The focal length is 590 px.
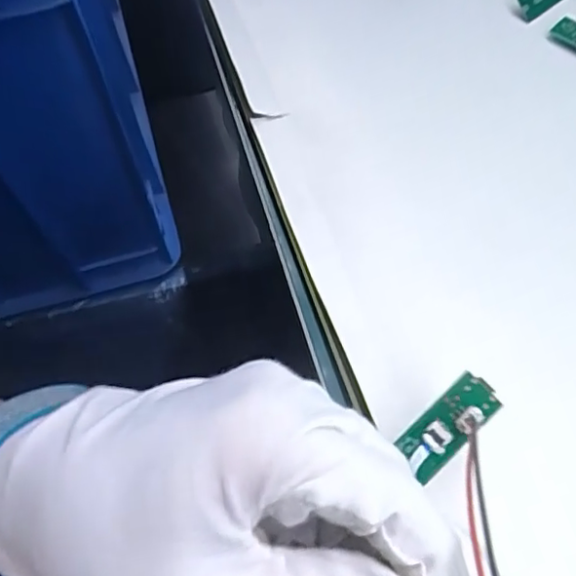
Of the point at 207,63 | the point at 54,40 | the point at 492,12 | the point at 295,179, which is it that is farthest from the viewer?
the point at 207,63

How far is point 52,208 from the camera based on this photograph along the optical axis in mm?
368

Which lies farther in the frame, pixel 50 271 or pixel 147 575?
pixel 50 271

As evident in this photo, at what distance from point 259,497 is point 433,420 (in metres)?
0.09

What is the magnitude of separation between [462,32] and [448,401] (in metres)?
0.28

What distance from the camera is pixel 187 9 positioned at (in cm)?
72.0

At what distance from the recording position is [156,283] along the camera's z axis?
0.47m

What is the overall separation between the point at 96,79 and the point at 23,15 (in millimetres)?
52

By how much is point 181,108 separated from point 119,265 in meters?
0.47

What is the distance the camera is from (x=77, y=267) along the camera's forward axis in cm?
44.2

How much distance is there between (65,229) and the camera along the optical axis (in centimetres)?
39.1

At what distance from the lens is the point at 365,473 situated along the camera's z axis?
0.450 ft

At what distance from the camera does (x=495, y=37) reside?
14.34 inches

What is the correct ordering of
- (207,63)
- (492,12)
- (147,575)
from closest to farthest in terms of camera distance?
(147,575) < (492,12) < (207,63)

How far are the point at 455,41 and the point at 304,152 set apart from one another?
14.9 cm

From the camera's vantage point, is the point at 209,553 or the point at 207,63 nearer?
the point at 209,553

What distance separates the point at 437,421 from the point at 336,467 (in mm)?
81

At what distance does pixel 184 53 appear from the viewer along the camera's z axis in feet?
2.61

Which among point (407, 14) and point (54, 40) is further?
point (407, 14)

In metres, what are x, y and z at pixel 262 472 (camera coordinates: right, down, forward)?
(-0.005, 0.041, 0.134)

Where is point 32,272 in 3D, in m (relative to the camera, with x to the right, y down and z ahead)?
(-0.179, -0.011, 0.429)

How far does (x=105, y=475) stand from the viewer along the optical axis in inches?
5.69

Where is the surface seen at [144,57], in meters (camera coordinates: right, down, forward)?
(-0.199, -0.321, 0.826)
